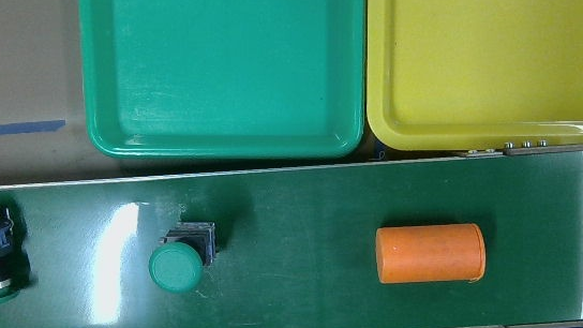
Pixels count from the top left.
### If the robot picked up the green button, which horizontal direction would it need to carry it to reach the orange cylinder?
right

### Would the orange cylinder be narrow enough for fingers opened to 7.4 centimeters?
yes

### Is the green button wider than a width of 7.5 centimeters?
no

